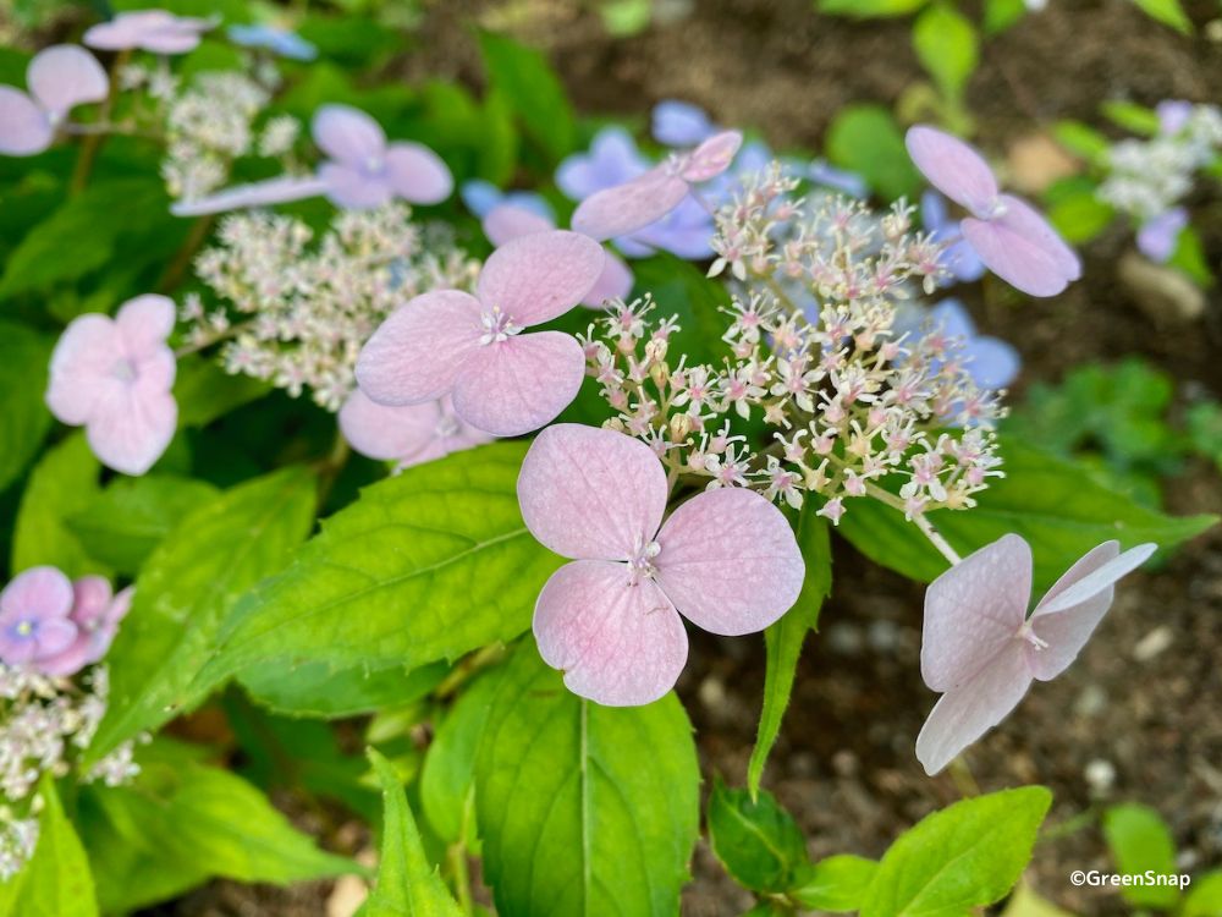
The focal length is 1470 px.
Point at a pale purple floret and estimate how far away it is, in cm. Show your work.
Position in the image: (643, 564)
Edges: (518, 488), (760, 630)
Size in the image = √((760 - 518)² + (630 - 488)²) = 281 px
Actual size ≈ 3.0 cm
Depth = focal length × actual size / size in the image = 1470 × 3.0 / 281 = 15.7 cm
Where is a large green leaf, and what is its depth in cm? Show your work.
Position in the image: (403, 575)
Edges: (205, 673), (521, 519)
Size in the image = √((521 - 205)² + (673 - 519)²) = 352 px
Actual size ≈ 4.2 cm
Depth = focal length × actual size / size in the image = 1470 × 4.2 / 352 = 17.5 cm
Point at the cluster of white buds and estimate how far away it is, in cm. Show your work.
Position in the image: (807, 366)
Edges: (609, 307), (994, 421)
Size in the image = √((994 - 609)² + (421 - 307)²) = 402 px
Actual size ≈ 4.7 cm
Depth = focal length × actual size / size in the image = 1470 × 4.7 / 402 = 17.2 cm
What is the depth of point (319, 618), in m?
0.171
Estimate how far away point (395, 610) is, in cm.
17.3
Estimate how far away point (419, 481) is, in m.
0.178
